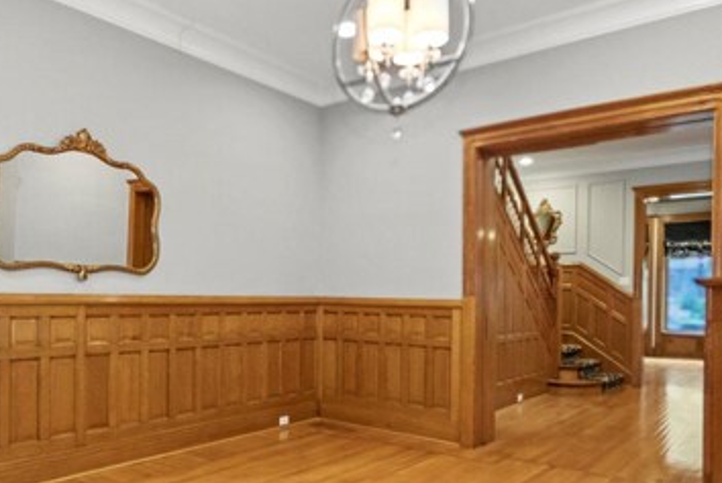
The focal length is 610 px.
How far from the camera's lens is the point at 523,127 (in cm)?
505

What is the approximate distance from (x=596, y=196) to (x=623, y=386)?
289 centimetres

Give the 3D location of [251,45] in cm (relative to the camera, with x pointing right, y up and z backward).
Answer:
(-92, 158, -512)

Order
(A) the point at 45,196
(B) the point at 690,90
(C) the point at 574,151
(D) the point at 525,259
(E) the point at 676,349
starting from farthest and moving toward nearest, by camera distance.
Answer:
(E) the point at 676,349
(C) the point at 574,151
(D) the point at 525,259
(B) the point at 690,90
(A) the point at 45,196

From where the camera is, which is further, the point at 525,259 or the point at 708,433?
the point at 525,259

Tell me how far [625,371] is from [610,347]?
0.37 m

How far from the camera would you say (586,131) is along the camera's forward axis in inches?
192

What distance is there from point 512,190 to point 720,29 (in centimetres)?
352

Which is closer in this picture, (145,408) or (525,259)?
(145,408)

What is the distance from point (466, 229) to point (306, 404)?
7.21ft

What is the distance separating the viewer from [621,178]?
32.3 ft

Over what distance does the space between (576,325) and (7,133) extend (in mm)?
8106

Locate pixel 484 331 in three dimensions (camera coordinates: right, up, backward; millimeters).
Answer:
(980, -759, -5229)

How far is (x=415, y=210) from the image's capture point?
5543 mm

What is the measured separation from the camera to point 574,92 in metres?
4.89

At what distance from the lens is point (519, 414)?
21.2ft

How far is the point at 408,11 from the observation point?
2.52m

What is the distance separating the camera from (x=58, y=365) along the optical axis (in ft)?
12.1

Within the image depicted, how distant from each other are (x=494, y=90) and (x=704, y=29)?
1.37 meters

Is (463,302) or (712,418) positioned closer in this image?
(712,418)

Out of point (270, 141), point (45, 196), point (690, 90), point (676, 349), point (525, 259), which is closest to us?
point (45, 196)

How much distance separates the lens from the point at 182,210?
4.70m

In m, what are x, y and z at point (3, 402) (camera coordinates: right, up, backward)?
(-2.16, -0.97, -3.34)
